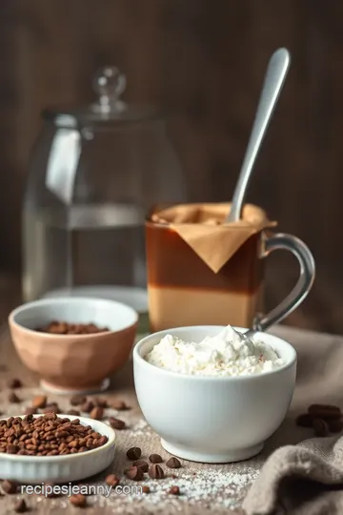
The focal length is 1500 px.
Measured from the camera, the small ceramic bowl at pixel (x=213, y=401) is 37.5 inches away.
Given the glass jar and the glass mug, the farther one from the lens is the glass jar.
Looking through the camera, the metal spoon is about 43.4 inches away.
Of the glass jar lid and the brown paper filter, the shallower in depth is the brown paper filter.
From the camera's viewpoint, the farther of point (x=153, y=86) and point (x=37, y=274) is point (x=153, y=86).
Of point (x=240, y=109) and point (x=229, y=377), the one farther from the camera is point (x=240, y=109).
